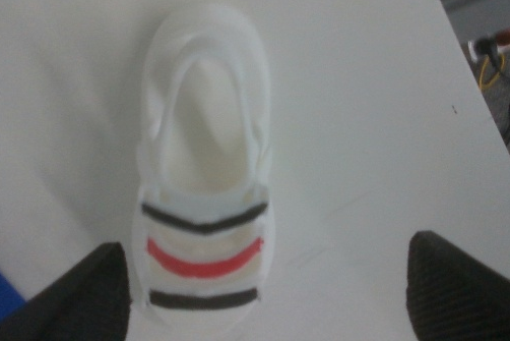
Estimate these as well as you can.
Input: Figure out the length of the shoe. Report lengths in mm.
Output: approx. 114 mm
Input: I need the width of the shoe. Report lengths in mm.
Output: approx. 53 mm
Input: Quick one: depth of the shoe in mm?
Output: approx. 184 mm
